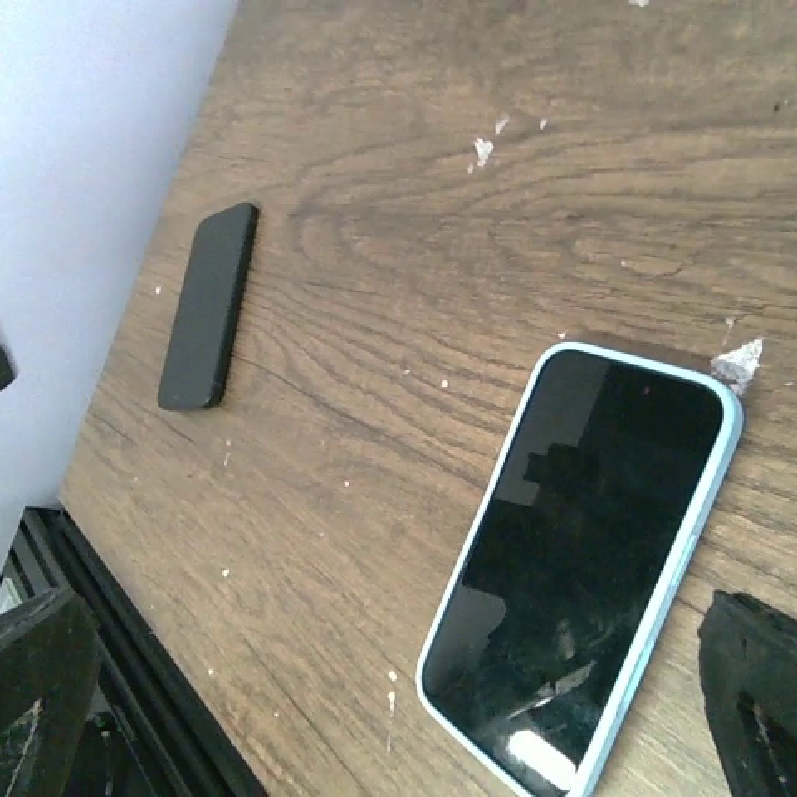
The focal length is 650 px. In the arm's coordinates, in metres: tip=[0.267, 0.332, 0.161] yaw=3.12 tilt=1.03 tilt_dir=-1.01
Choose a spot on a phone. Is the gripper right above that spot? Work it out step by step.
Phone: pixel (620, 444)
Where the gripper would land: (725, 638)
Error right in the image ~ -0.019 m
Error up in the image ~ 0.063 m
Image right, in the arm's axes = (cos(yaw), sin(yaw)) = (cos(3.12), sin(3.12)) = (-1.000, 0.022)
Image up, in the arm's axes = (-sin(yaw), cos(yaw)) = (-0.022, -1.000)
Move = error right * image right + error up * image up = -0.019 * (-1.000, 0.022) + 0.063 * (-0.022, -1.000) = (0.018, -0.063) m
New position = tip + move = (0.267, 0.332) + (0.018, -0.063) = (0.285, 0.269) m
Distance to move = sqrt(0.018**2 + (-0.063)**2) = 0.066 m
Lined up (within 0.02 m)? 0.066 >= 0.02, so no
